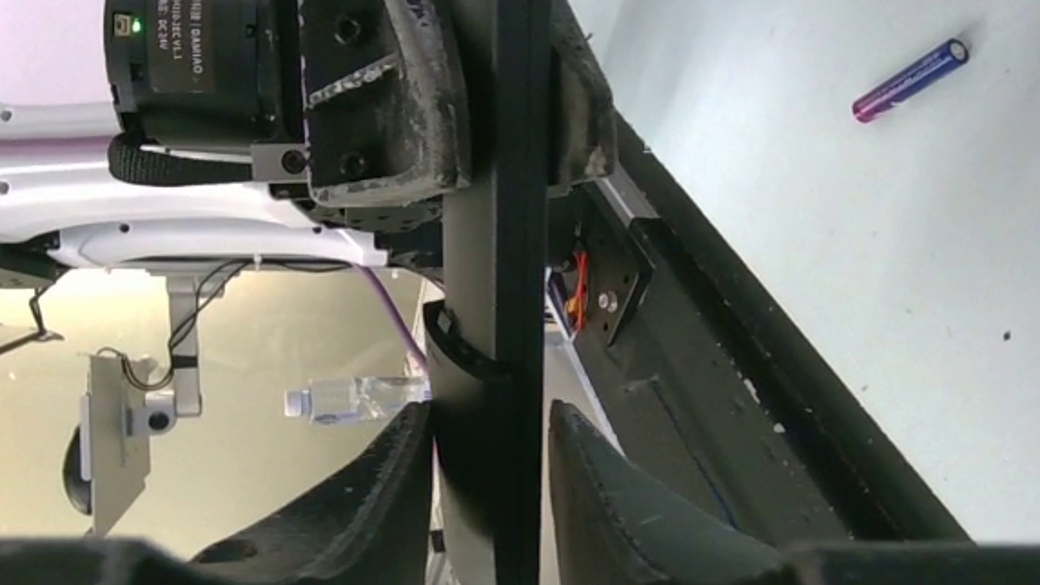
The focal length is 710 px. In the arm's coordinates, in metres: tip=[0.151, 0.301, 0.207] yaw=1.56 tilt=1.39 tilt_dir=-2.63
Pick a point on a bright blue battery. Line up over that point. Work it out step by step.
Bright blue battery: at (944, 60)
Where the gripper would land: right of the image
Error right in the image ≈ -0.021 m
Error up in the image ≈ 0.121 m
Image right, in the arm's axes = (cos(yaw), sin(yaw)) = (cos(1.56), sin(1.56)) = (0.011, 1.000)
Image up, in the arm's axes = (-sin(yaw), cos(yaw)) = (-1.000, 0.011)
Move = error right × image right + error up × image up = -0.021 × (0.011, 1.000) + 0.121 × (-1.000, 0.011) = (-0.121, -0.020) m
Goal = tip + move = (0.151, 0.301) + (-0.121, -0.020) = (0.030, 0.281) m
Length of the move = √((-0.121)² + (-0.020)²) = 0.123 m
Lined up to begin with (within 0.02 m)? 0.123 ≥ 0.02, so no
